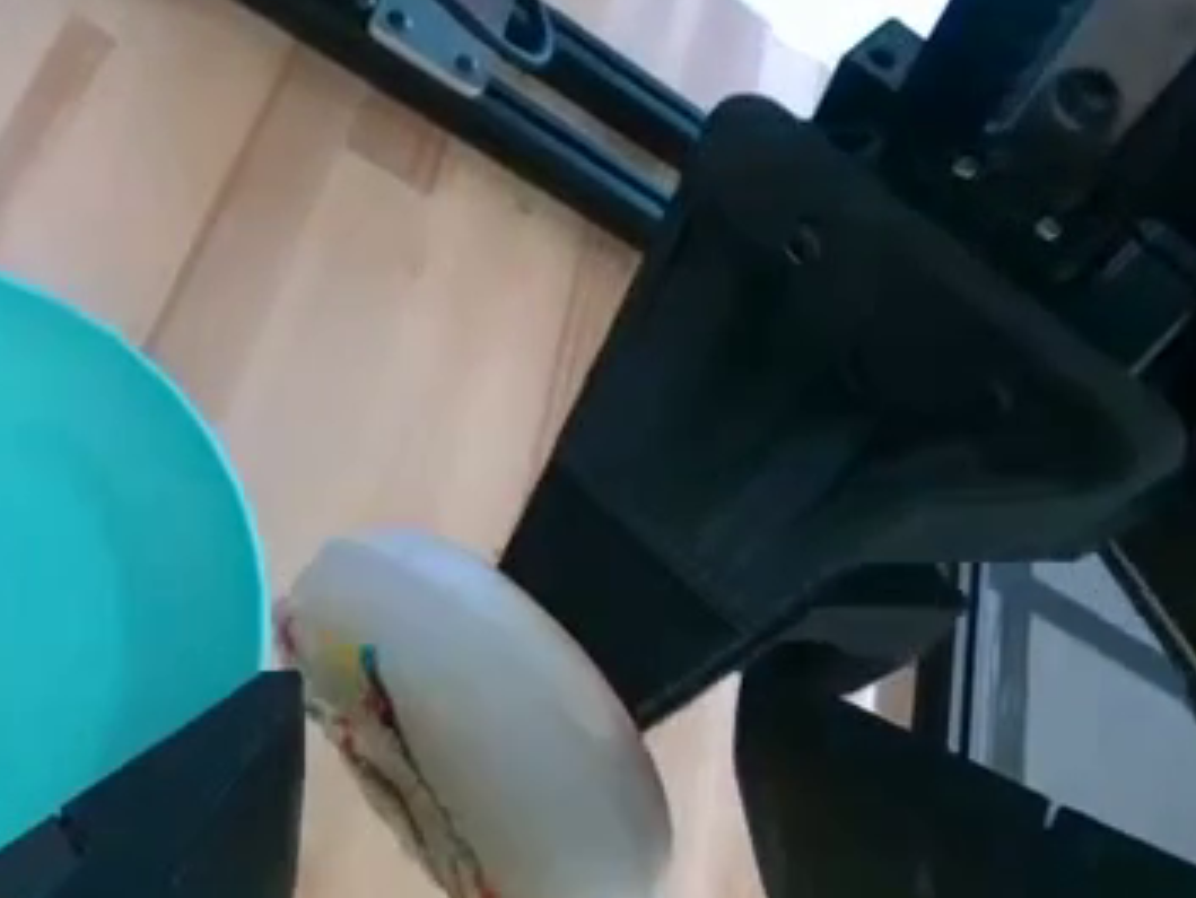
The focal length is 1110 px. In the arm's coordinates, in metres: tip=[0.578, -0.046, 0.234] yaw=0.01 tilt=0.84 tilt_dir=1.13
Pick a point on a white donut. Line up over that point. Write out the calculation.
White donut: pixel (482, 784)
Going straight down, the gripper lands at: (548, 730)
Offset right in the image ≈ -0.009 m
Offset up in the image ≈ -0.006 m
Image right, in the arm's axes = (cos(yaw), sin(yaw)) = (cos(0.01), sin(0.01)) = (1.000, 0.010)
Image up, in the arm's axes = (-sin(yaw), cos(yaw)) = (-0.010, 1.000)
Move = offset right · image right + offset up · image up = -0.009 · (1.000, 0.010) + (-0.006) · (-0.010, 1.000) = (-0.009, -0.006) m
New position = tip + move = (0.578, -0.046) + (-0.009, -0.006) = (0.569, -0.052) m
Length of the move = √((-0.009)² + (-0.006)²) = 0.011 m
Lined up already (within 0.02 m)? 0.011 < 0.02, so yes
